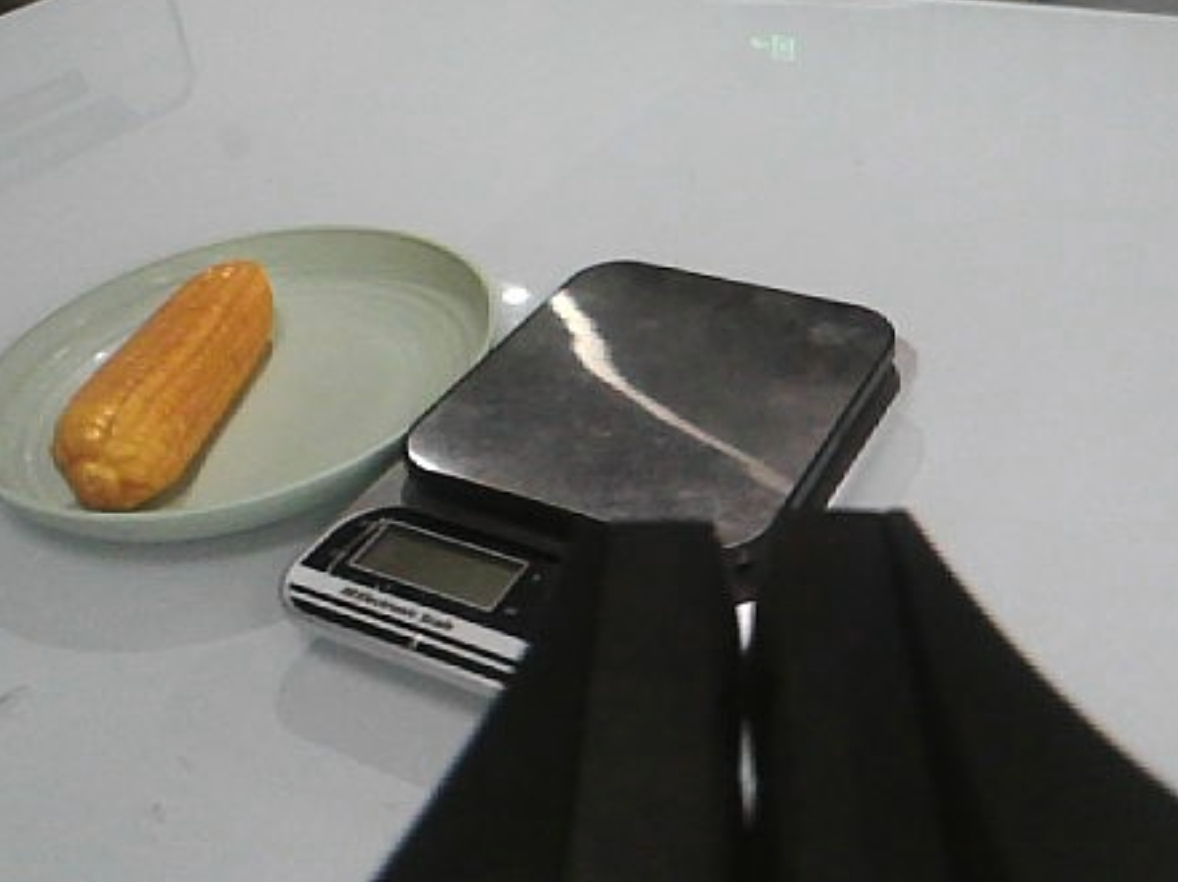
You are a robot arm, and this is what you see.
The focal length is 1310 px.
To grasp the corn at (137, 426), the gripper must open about 5 cm.
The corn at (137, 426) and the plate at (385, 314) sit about 13 cm from each other.
